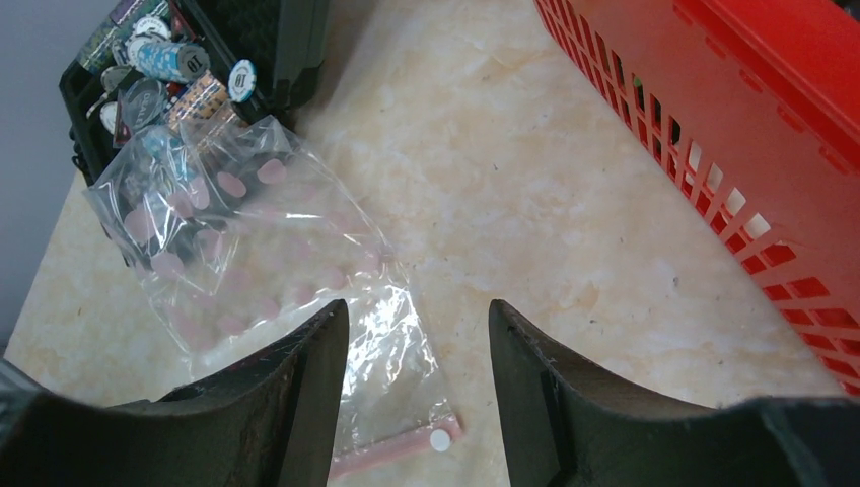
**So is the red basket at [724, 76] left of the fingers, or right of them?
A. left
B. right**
B

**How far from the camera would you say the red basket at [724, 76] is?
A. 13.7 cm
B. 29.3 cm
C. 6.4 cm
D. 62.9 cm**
A

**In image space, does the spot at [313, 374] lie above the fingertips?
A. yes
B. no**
B

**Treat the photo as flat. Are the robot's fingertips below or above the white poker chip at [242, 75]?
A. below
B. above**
A

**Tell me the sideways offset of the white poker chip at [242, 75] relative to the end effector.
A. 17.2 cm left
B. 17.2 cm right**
A

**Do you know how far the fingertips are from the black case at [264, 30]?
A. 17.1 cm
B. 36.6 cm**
B

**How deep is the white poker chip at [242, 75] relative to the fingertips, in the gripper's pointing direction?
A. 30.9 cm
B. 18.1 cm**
A

